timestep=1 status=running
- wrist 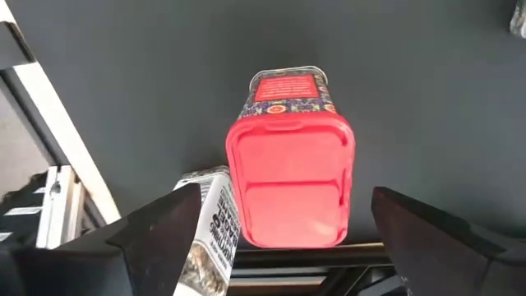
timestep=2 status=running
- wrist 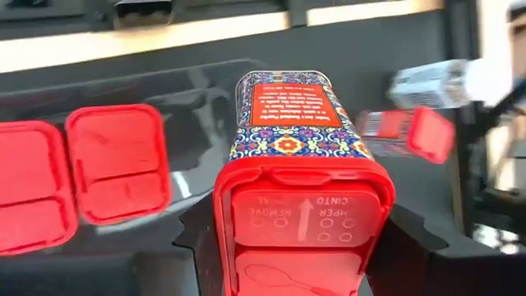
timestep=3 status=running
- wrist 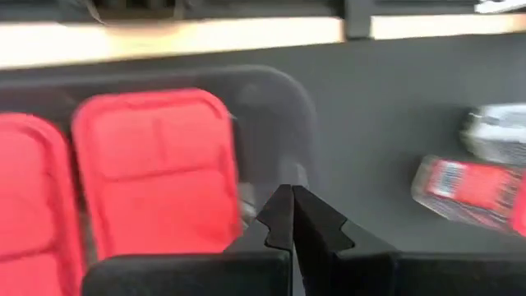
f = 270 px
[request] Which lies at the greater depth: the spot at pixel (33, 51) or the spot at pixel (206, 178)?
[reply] spot at pixel (33, 51)
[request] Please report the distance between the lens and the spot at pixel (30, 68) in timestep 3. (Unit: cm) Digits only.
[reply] 13.9
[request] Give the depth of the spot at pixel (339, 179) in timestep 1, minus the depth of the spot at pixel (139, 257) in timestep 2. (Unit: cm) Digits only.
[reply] 5.5
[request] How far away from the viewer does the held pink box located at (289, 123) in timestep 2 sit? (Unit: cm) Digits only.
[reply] 8.1
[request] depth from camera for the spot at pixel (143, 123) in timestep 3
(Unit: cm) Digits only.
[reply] 8.7
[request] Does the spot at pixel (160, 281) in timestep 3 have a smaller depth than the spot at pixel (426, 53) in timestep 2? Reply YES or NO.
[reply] YES
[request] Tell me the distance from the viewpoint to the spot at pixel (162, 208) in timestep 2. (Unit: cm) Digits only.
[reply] 16.3
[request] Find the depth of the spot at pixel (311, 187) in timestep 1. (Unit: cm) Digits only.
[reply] 10.3
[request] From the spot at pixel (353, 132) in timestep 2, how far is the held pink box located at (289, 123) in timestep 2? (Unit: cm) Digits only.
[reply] 2.0
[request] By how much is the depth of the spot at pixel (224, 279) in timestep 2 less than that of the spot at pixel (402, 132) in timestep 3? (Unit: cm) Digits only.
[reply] 15.6
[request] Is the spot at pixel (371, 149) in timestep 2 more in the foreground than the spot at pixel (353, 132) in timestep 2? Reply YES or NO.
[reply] NO
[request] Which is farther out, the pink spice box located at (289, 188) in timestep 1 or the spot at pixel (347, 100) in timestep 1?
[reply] spot at pixel (347, 100) in timestep 1
